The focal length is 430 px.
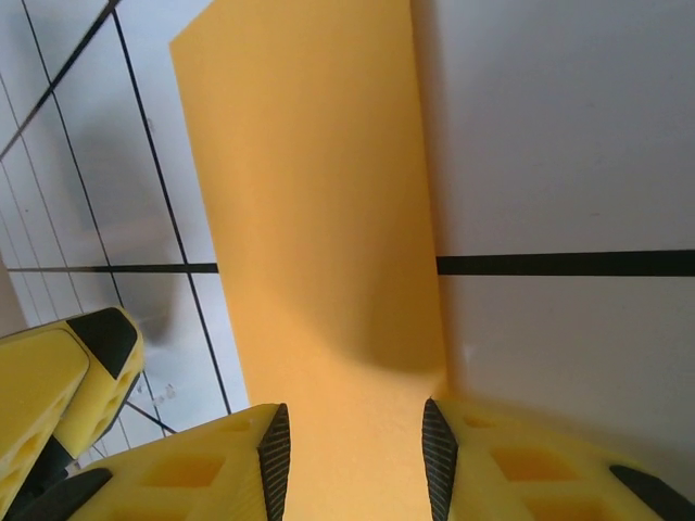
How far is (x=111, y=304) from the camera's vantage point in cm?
26.3

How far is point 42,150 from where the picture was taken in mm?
270

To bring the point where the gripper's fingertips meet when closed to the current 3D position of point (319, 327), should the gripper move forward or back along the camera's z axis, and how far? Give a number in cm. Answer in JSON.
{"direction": "forward", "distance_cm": 2.9}

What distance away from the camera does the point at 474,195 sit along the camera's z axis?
0.265ft

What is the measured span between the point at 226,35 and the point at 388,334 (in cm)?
9.1

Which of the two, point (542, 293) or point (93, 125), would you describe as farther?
point (93, 125)

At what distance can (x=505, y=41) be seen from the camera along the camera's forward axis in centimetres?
6.9

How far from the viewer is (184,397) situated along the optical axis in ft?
0.72

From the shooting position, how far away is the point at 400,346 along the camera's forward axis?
0.338ft

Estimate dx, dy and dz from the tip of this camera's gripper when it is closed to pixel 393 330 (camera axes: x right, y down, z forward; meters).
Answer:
(0.009, -0.019, 0.010)

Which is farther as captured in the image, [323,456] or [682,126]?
[323,456]

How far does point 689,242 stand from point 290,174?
86mm

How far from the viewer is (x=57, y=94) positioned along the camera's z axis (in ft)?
0.73

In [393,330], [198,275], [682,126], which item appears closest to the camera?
[682,126]

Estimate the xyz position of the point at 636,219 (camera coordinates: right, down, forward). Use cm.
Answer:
(4.4, -0.7, 6.4)

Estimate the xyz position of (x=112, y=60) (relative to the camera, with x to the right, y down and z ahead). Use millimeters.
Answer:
(-92, -81, 167)

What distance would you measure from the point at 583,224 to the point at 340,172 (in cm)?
5.4

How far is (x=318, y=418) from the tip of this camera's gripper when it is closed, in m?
0.05

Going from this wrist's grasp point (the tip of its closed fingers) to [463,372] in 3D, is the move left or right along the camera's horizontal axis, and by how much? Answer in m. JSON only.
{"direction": "right", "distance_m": 0.024}

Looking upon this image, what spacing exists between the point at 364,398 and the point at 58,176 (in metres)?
0.25

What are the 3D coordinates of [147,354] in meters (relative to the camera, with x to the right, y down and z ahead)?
(-0.114, 0.051, 0.242)

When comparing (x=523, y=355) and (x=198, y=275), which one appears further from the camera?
(x=198, y=275)

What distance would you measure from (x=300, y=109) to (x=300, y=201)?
23mm

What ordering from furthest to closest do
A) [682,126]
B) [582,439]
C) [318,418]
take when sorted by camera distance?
[318,418] → [582,439] → [682,126]

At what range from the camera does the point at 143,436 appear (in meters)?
0.30

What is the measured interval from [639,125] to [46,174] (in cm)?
32.8

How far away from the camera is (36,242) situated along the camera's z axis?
1.190ft
